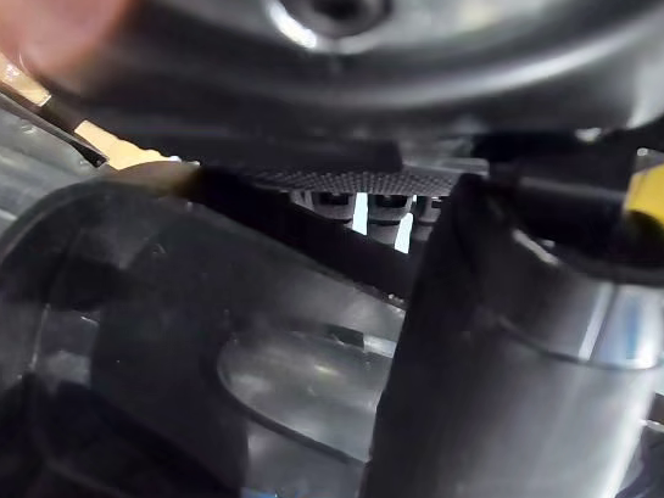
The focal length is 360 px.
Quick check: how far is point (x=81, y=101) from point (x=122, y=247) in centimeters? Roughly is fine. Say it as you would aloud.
Nine centimetres.
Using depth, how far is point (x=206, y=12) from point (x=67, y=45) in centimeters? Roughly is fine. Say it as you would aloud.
Two centimetres.
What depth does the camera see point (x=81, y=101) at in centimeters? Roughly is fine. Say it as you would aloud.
Six centimetres.
